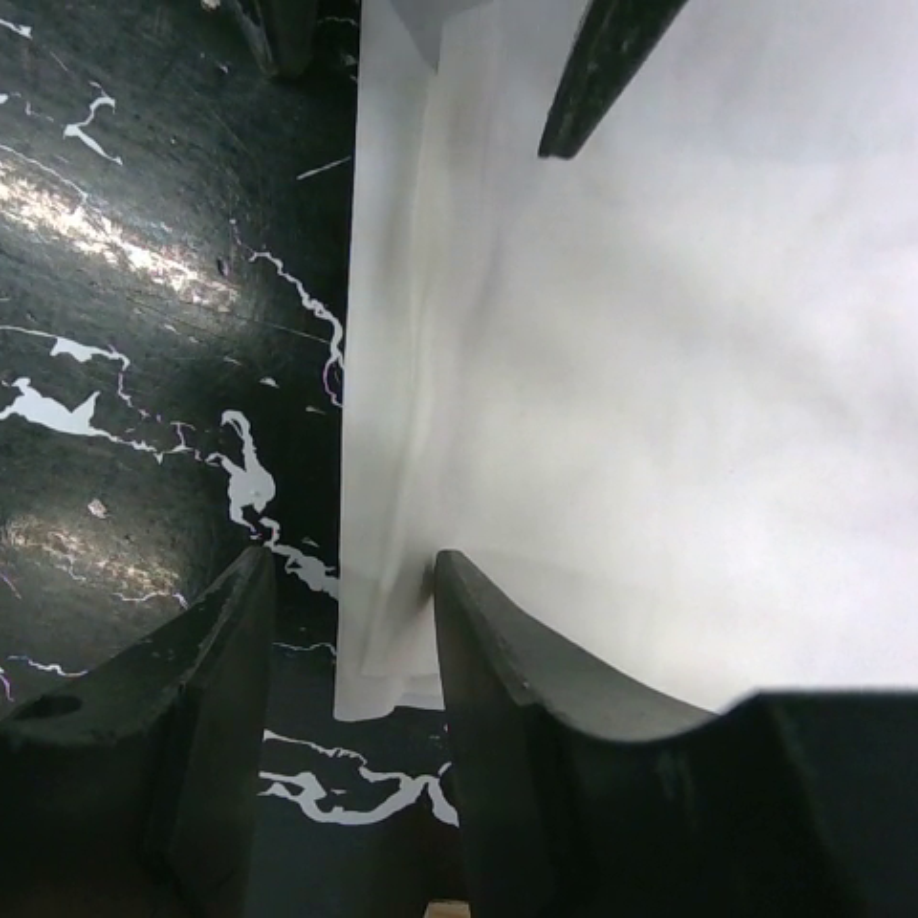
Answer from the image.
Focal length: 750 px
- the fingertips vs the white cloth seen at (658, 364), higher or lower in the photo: Lower
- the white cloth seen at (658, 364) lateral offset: Right 61 mm
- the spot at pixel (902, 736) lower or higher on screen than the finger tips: Lower
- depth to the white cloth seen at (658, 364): 150 mm
